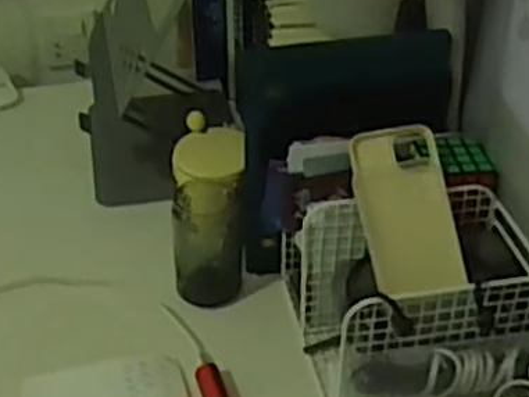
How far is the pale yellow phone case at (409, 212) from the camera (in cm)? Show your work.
Edge pixels: (385, 128), (425, 295)
Real size ≈ 14.6 cm
Apparent size = sqrt((425 - 385)^2 + (295 - 128)^2) = 172 px
Focal length ≈ 890 px
Distance = focal length * real size / apparent size = 890 * 14.6 / 172 = 75.5 cm
